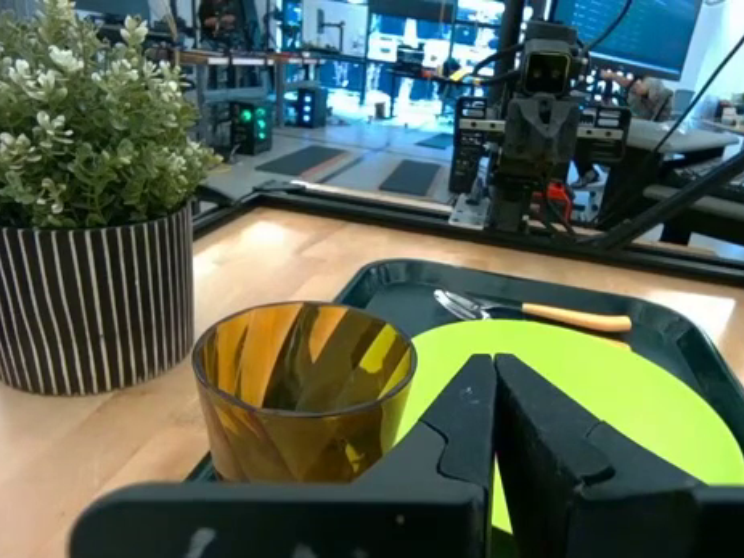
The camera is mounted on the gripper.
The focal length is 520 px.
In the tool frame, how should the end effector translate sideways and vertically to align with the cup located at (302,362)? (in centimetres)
8.0 centimetres to the left and 6.5 centimetres down
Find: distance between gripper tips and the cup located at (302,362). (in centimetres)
Approx. 17.1 centimetres
